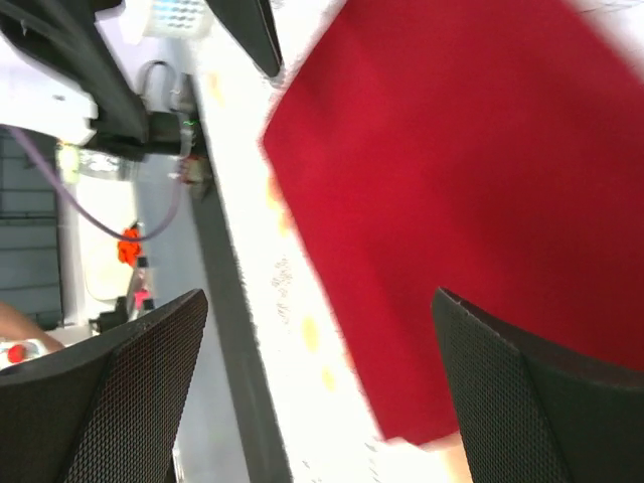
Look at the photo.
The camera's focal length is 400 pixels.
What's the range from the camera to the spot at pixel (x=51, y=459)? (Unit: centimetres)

6.6

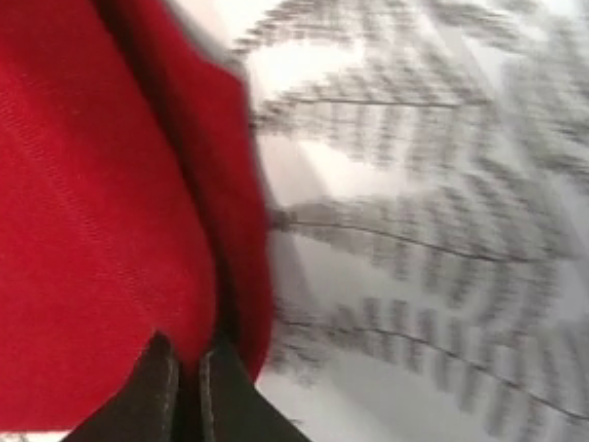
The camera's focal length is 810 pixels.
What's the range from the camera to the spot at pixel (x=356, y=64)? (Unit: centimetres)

12.7

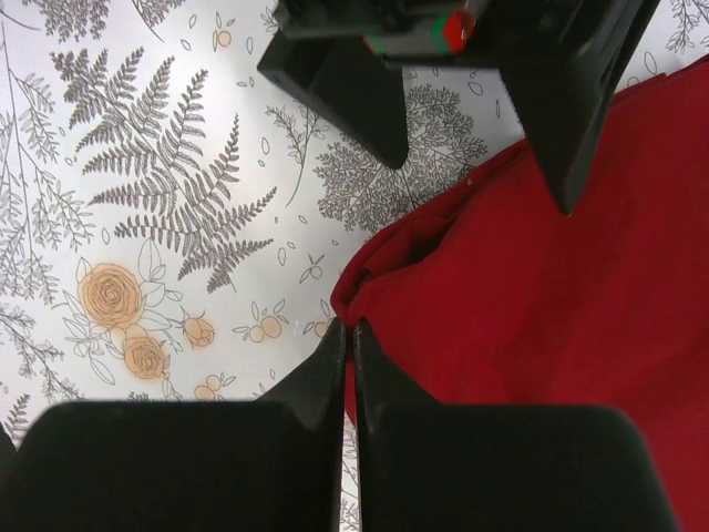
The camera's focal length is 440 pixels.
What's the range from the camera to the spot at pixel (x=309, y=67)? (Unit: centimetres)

17.3

